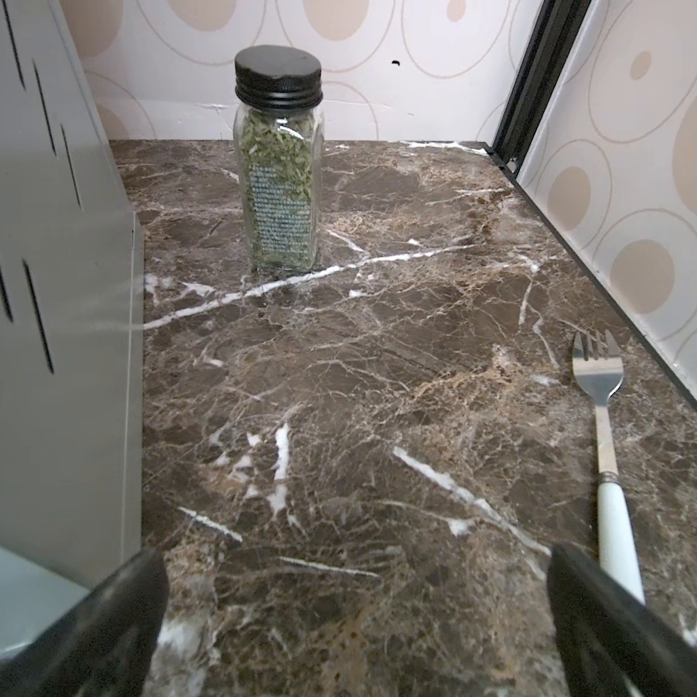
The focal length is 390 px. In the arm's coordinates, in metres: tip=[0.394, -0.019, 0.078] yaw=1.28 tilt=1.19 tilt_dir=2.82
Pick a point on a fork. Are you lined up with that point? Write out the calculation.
Fork: at (598, 366)
Where the gripper would land, going straight down: (336, 618)
Error right in the picture: about 0.139 m
Error up in the picture: about 0.107 m
Picture right, in the arm's axes = (cos(yaw), sin(yaw)) = (cos(1.28), sin(1.28)) = (0.287, 0.958)
Picture up, in the arm's axes = (-sin(yaw), cos(yaw)) = (-0.958, 0.287)
Move = error right * picture right + error up * picture up = 0.139 * (0.287, 0.958) + 0.107 * (-0.958, 0.287) = (-0.063, 0.164) m
New position = tip + move = (0.394, -0.019) + (-0.063, 0.164) = (0.331, 0.145) m
Distance to move = sqrt((-0.063)^2 + 0.164^2) = 0.176 m
Lined up (within 0.02 m)? 0.176 >= 0.02, so no
